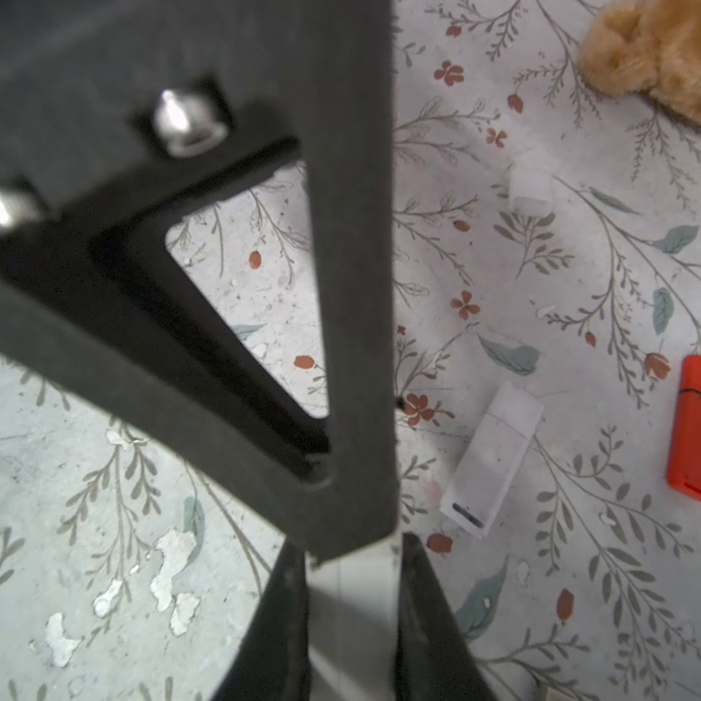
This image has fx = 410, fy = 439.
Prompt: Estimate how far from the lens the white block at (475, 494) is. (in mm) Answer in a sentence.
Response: The white block at (475, 494) lies at roughly 153 mm from the camera.

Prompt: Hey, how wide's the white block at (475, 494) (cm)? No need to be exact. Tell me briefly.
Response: In reality, the white block at (475, 494) is 2 cm wide.

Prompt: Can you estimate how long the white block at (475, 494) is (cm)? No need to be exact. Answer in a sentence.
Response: The estimated length of the white block at (475, 494) is 6 cm.

